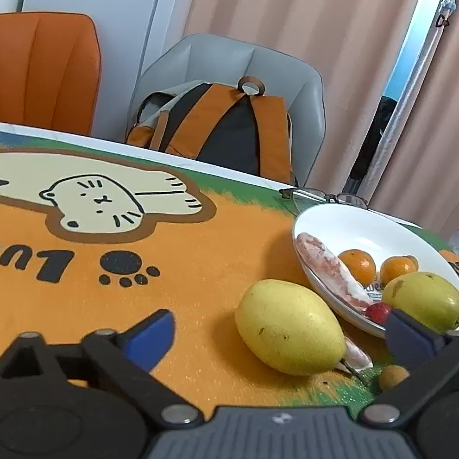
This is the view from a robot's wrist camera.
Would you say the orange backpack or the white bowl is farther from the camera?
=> That would be the orange backpack.
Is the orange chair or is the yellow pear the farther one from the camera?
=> The orange chair is the farther one.
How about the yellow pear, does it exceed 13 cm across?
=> No.
